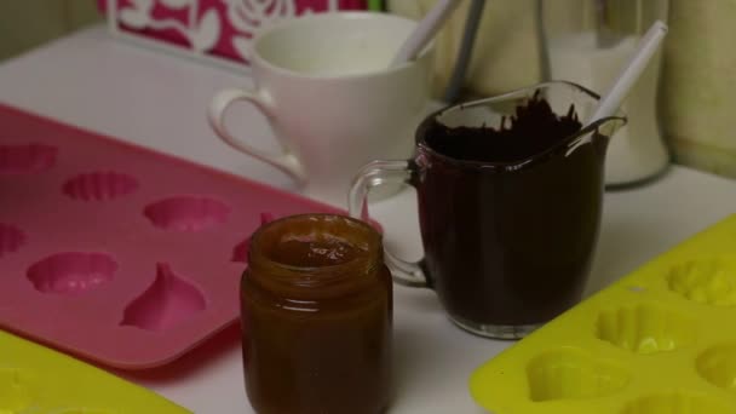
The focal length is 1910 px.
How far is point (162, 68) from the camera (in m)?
1.120
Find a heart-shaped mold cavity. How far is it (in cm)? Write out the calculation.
Position in the image: (573, 375)
Edges: (527, 375), (630, 377)
Apparent span = √((630 - 527)² + (377 - 375)²) = 103 px
Actual span ≈ 4.2 cm
Distance from the camera = focal length · actual span / apparent span = 1910 · 4.2 / 103 = 77.9 cm
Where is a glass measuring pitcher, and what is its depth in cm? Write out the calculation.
Position in the image: (504, 208)
Edges: (460, 325), (552, 82)
Apparent span = √((552 - 460)² + (325 - 82)²) = 260 px
Actual span ≈ 10.9 cm
Distance from the camera = focal length · actual span / apparent span = 1910 · 10.9 / 260 = 80.1 cm
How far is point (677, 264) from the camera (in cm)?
83.3
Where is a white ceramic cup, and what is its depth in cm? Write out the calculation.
Position in the image: (332, 97)
Edges: (225, 141), (431, 51)
Apparent span = √((431 - 225)² + (141 - 51)²) = 225 px
Actual span ≈ 10.9 cm
Distance from the camera = focal length · actual span / apparent span = 1910 · 10.9 / 225 = 92.5 cm
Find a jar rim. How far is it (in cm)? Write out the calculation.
Position in the image: (316, 271)
Edges: (248, 253), (381, 248)
Apparent span = √((381 - 248)² + (253 - 248)²) = 133 px
Actual span ≈ 5.3 cm
Distance from the camera = focal length · actual span / apparent span = 1910 · 5.3 / 133 = 76.1 cm
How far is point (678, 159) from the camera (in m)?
0.976
